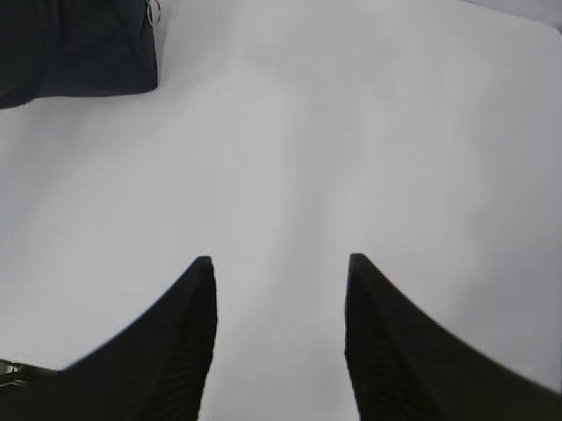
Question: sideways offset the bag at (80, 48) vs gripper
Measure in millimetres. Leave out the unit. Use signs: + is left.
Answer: +179

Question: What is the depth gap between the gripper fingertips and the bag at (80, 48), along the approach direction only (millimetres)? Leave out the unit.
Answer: 330

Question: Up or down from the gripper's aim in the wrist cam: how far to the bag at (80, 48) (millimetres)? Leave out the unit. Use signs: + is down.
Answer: -29

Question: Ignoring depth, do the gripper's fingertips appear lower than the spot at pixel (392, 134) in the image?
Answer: yes

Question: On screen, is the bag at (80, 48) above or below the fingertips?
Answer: above

